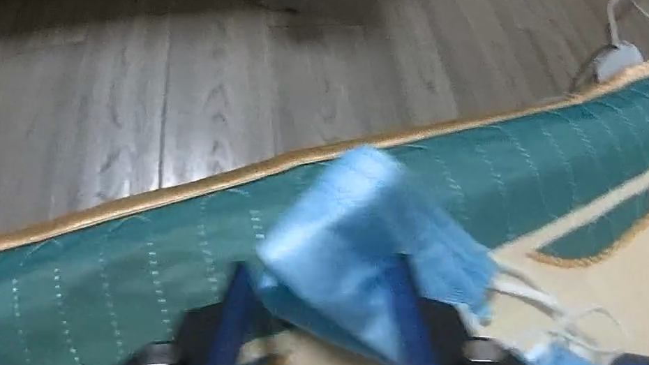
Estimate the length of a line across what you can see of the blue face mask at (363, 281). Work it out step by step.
Real span: about 5.3 cm
Edge pixels: (312, 333), (438, 207)
Apparent span = sqrt((438 - 312)^2 + (333 - 207)^2) = 178 px
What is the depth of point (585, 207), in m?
0.165
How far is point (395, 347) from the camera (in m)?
0.121
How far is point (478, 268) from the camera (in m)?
0.139
